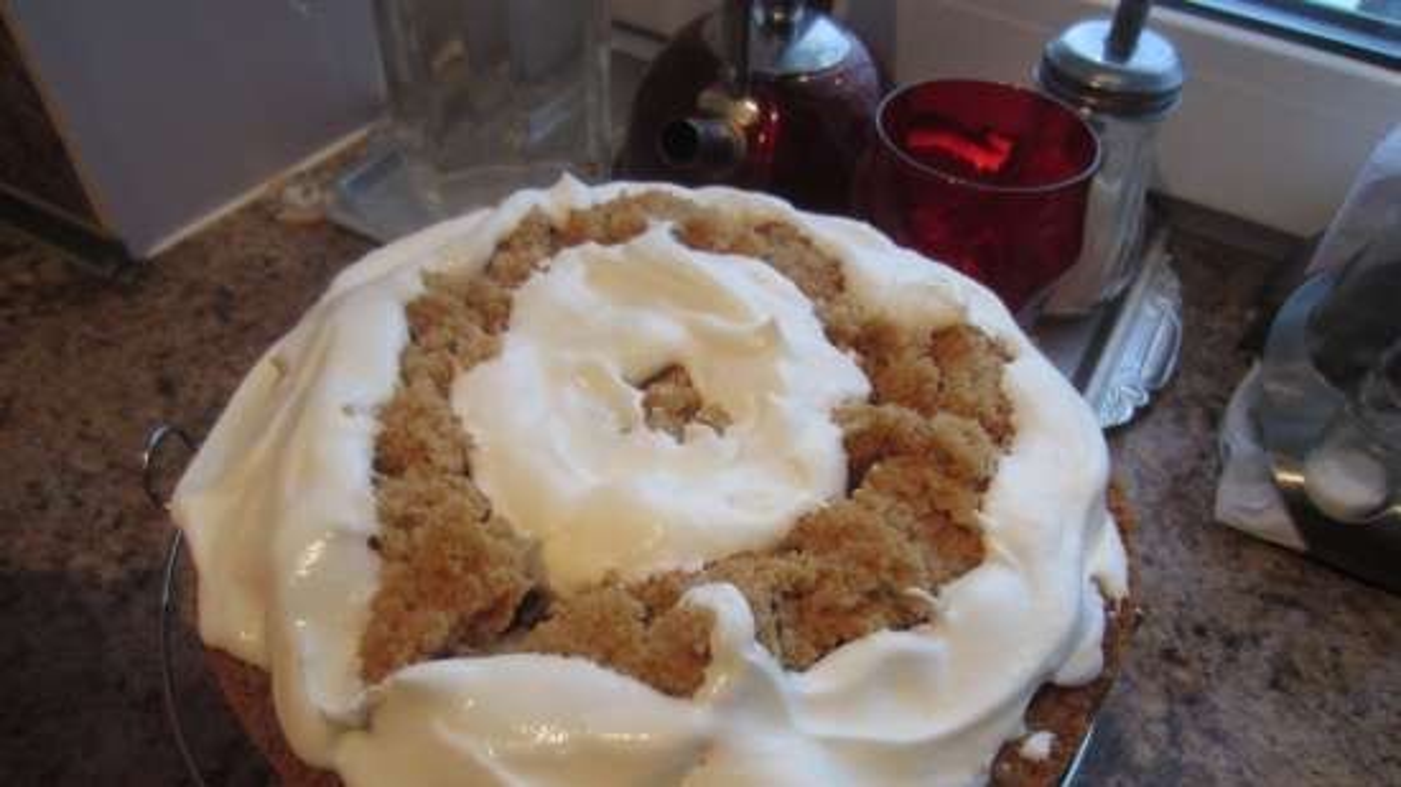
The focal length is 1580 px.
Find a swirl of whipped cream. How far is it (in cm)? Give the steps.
Pixel: (602, 424)
Opposite edges: (475, 444), (857, 373)
Span in pixels = sqrt((857 - 475)**2 + (444 - 373)**2) = 389 px
True span ~ 10.7 cm
Depth = focal length * true span / span in pixels = 1580 * 10.7 / 389 = 43.5 cm
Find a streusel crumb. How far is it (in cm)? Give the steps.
Pixel: (785, 579)
Opposite edges: (383, 508), (1004, 446)
Span in pixels = sqrt((1004 - 383)**2 + (508 - 446)**2) = 624 px
True span ~ 16.1 cm
Depth = focal length * true span / span in pixels = 1580 * 16.1 / 624 = 40.8 cm
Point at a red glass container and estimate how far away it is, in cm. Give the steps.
Pixel: (981, 182)
Opposite edges: (874, 126), (1081, 235)
Span in pixels = sqrt((1081 - 874)**2 + (235 - 126)**2) = 234 px
True span ~ 8.2 cm
Depth = focal length * true span / span in pixels = 1580 * 8.2 / 234 = 55.4 cm
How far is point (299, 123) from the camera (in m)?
0.669
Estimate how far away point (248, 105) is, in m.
0.635
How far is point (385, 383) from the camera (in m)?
0.437
